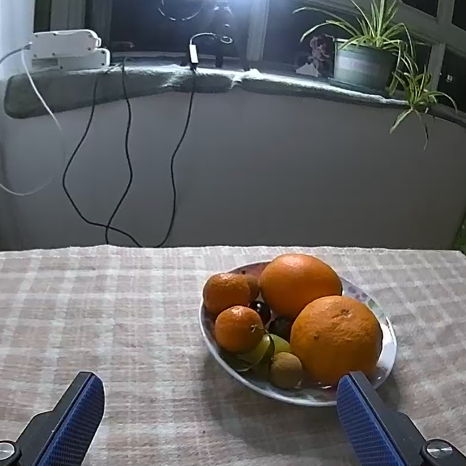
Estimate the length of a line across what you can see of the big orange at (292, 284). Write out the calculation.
Actual size ≈ 6.5 cm
Edges: (264, 299), (328, 265)
Apparent size = √((328 − 264)² + (299 − 265)²) = 72 px
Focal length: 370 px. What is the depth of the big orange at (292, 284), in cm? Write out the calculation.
Depth = focal length × actual size / apparent size = 370 × 6.5 / 72 = 33.4 cm
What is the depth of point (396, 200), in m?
0.804
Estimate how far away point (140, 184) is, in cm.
66.4
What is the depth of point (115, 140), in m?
0.601
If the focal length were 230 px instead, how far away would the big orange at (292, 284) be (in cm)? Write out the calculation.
Depth = focal length × actual size / apparent size = 230 × 6.5 / 72 = 20.8 cm
